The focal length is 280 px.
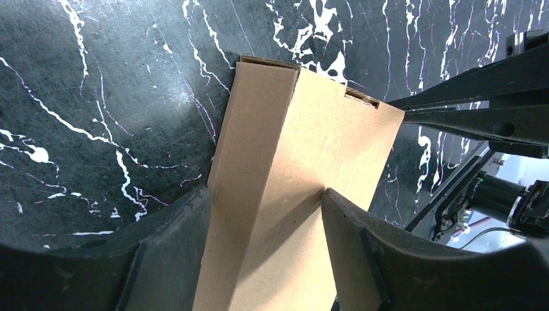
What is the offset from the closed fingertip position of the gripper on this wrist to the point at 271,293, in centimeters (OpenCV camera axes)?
(0.4, 5.6, 0.2)

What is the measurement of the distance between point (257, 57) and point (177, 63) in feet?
0.14

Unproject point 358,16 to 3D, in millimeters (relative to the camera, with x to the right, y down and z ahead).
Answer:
(61, -97, 190)

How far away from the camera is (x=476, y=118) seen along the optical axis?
157 mm

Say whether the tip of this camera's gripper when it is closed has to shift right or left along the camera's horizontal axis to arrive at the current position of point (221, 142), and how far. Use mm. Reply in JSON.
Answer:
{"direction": "left", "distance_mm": 24}

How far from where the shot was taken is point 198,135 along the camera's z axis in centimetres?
15.0

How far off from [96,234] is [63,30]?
0.300 feet

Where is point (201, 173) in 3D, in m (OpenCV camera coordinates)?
(-0.038, 0.009, 0.158)

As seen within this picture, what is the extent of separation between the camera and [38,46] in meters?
0.10

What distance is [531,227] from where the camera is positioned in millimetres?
372

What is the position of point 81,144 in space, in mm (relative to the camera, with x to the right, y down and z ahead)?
(-81, -6, 119)

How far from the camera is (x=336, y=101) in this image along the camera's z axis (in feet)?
0.42

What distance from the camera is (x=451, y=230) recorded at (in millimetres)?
428

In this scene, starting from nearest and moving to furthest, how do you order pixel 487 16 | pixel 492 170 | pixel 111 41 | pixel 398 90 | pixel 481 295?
pixel 481 295 < pixel 111 41 < pixel 398 90 < pixel 487 16 < pixel 492 170

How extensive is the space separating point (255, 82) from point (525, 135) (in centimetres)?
13.8

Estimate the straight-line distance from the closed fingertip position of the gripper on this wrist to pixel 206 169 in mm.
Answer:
37

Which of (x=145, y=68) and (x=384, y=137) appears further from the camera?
(x=384, y=137)

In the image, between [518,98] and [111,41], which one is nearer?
[111,41]

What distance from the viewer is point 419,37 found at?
9.51 inches

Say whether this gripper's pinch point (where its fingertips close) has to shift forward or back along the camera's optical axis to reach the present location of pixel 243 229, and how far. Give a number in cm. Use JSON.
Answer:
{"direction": "back", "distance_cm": 1.8}

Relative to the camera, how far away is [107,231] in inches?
5.44

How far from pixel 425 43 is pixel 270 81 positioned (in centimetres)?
20.1

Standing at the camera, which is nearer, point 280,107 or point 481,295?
point 481,295

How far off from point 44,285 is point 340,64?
0.19m

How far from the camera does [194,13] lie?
129 mm

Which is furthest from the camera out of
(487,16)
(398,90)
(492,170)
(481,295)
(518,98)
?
(492,170)

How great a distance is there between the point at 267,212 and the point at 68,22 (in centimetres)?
10.9
